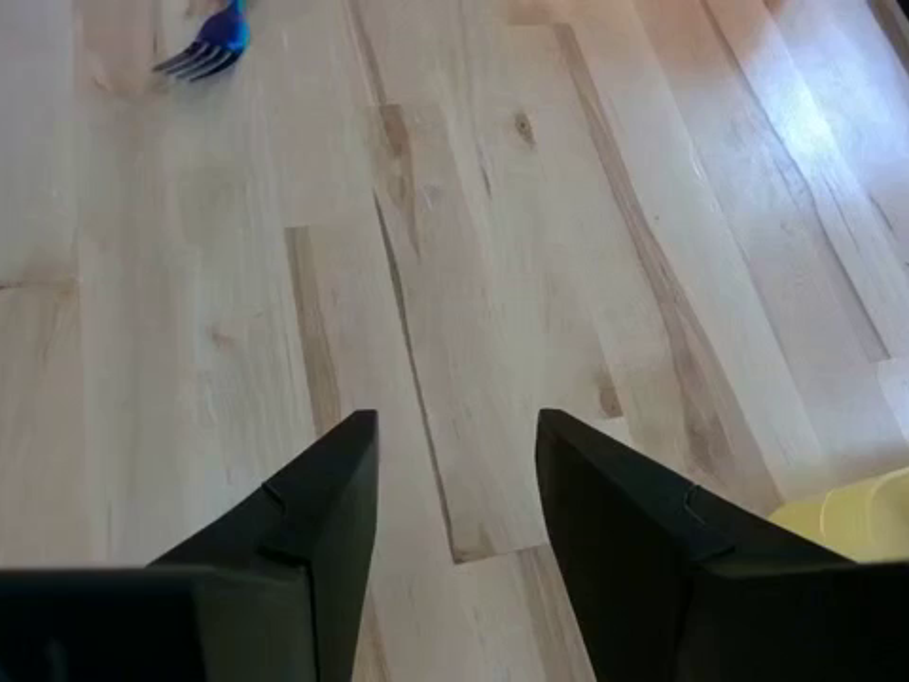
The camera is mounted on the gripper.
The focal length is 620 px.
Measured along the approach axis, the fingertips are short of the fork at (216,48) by 24 cm.
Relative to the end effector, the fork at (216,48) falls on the left.
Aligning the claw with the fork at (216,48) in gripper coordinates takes 11 cm left and 8 cm up.
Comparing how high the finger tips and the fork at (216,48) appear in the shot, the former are lower.
